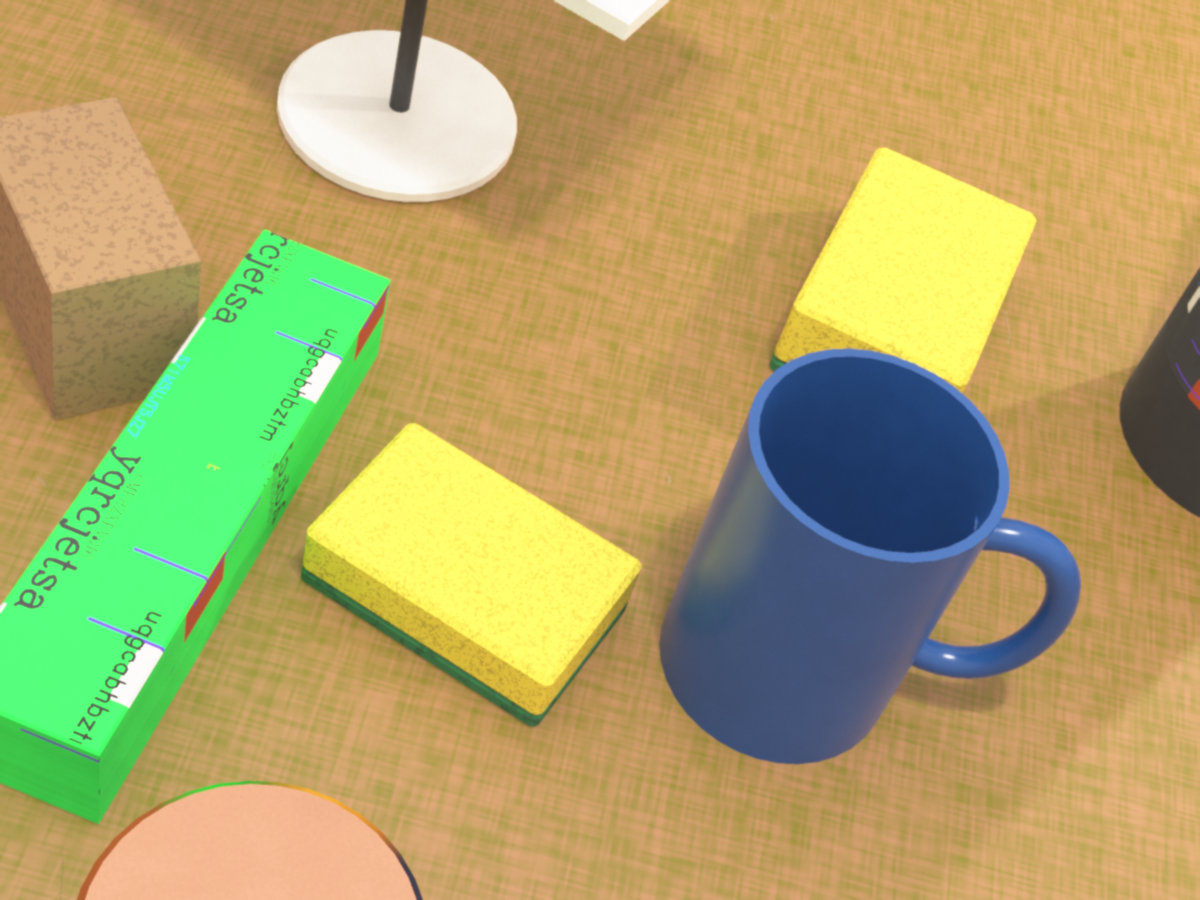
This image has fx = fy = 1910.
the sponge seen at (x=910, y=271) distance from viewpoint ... 68 centimetres.
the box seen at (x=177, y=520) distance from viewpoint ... 55 centimetres.
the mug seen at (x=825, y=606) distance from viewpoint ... 52 centimetres.
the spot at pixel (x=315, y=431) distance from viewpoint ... 60 centimetres.
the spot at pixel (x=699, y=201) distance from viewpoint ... 73 centimetres.
